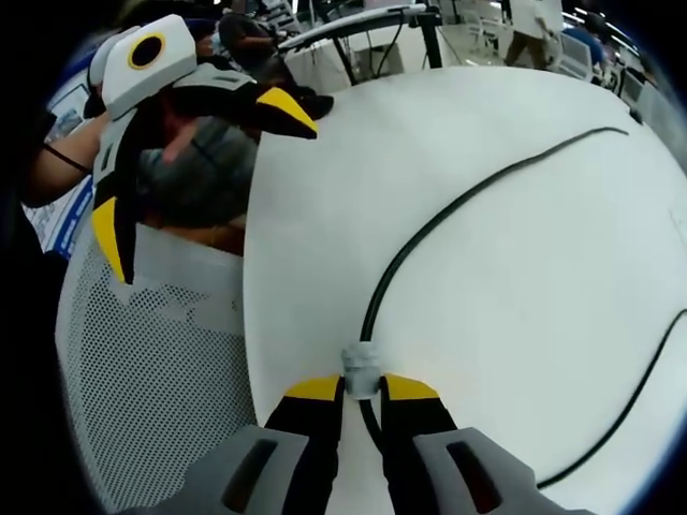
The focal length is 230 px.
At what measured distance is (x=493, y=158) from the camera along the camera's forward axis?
0.171 m

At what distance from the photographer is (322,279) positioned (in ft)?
0.547

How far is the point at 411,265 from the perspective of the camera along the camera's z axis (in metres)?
0.151

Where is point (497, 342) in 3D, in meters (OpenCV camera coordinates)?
(0.087, 0.046, 0.113)

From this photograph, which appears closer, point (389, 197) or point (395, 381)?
point (395, 381)

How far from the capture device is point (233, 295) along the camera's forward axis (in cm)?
19.9

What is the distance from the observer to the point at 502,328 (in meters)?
0.115

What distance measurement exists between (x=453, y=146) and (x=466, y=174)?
44 millimetres

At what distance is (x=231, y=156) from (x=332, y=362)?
56.5 centimetres

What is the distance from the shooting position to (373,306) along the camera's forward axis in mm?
143

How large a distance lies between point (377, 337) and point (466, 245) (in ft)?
0.289

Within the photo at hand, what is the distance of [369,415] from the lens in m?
0.114

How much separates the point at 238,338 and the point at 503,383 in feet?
0.703

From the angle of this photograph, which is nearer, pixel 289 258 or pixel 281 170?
pixel 289 258

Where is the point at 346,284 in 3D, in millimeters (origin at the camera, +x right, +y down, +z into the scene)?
(-5, 13, 159)

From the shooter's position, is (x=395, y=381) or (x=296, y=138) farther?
(x=296, y=138)

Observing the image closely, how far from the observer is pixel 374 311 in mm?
141
